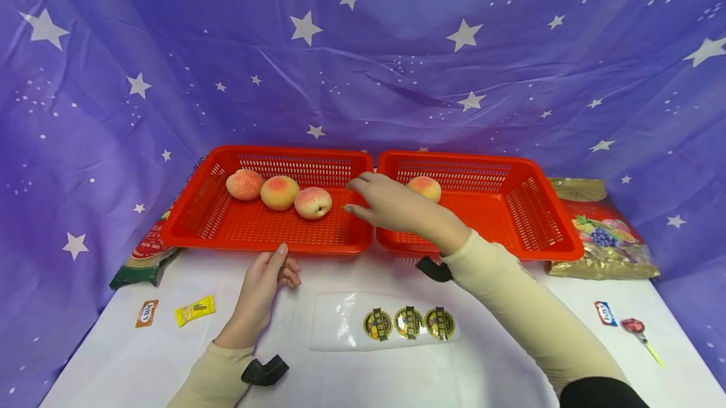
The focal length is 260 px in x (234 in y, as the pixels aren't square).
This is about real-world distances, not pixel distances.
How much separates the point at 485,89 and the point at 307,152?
0.37 m

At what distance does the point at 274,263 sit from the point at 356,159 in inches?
11.64

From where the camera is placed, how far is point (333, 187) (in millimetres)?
619

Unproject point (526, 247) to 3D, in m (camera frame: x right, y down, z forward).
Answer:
(0.334, 0.098, 0.527)

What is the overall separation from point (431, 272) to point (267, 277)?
23.0 cm

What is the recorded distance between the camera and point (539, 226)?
51.3cm

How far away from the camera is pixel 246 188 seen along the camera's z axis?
0.55 meters

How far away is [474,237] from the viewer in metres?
0.29

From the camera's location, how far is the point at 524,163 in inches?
21.89

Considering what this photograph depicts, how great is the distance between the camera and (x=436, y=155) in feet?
1.86

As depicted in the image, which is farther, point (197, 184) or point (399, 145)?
point (399, 145)

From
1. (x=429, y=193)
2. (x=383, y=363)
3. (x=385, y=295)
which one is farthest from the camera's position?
(x=429, y=193)

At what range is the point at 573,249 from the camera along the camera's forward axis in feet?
1.41

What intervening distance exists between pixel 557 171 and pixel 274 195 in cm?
68.1

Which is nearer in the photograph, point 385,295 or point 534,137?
point 385,295

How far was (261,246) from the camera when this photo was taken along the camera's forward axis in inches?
20.58

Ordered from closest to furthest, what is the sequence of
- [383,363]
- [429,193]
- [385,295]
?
[383,363] < [385,295] < [429,193]

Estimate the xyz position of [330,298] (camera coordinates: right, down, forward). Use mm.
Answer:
(-57, 187, 462)

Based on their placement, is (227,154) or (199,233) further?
(227,154)

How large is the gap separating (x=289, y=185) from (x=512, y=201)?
49.6 centimetres

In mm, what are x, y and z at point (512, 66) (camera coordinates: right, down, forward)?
(248, -254, 428)

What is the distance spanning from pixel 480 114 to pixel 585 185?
359 mm

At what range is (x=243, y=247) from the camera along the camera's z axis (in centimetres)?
51.2
